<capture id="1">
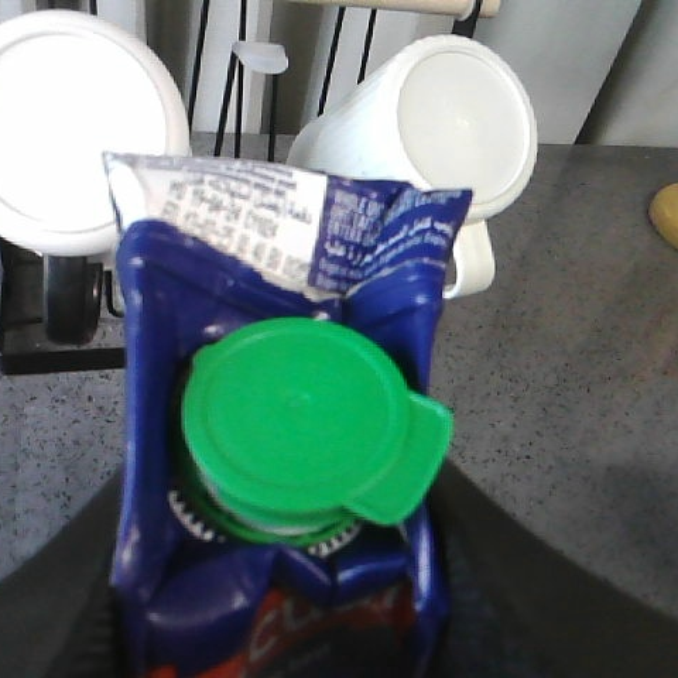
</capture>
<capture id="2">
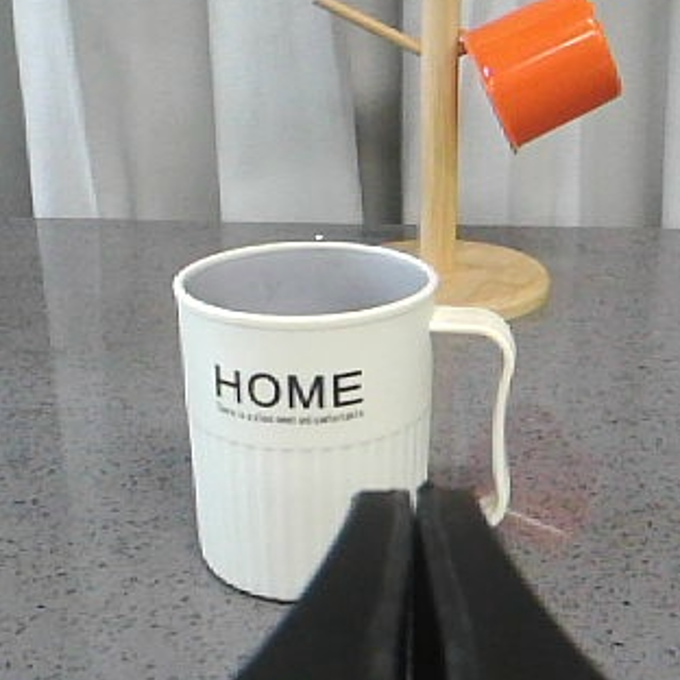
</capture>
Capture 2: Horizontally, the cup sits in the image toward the right.
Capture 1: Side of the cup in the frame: right.
